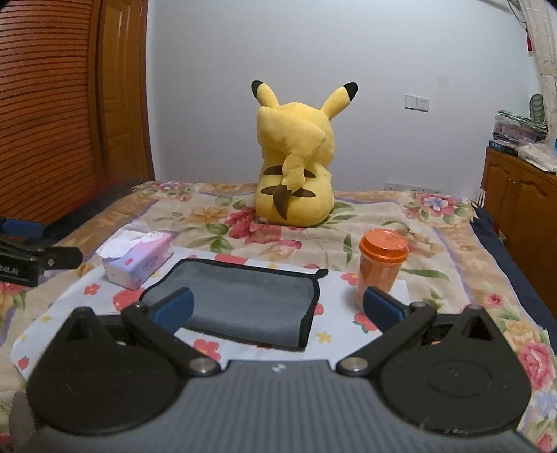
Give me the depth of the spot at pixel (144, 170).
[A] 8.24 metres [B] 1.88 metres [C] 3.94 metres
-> [B] 1.88 metres
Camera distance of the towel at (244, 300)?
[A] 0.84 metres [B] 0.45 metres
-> [B] 0.45 metres
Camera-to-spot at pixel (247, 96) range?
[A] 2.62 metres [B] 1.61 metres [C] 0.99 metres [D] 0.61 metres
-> [B] 1.61 metres
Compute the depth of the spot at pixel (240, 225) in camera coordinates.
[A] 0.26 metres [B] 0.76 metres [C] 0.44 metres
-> [B] 0.76 metres
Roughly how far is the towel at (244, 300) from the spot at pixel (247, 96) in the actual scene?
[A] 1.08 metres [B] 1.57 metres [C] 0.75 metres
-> [B] 1.57 metres
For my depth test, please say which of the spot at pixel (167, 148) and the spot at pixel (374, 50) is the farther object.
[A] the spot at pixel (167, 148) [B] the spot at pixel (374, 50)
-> [A] the spot at pixel (167, 148)
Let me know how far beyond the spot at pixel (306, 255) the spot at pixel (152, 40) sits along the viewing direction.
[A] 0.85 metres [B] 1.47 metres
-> [A] 0.85 metres
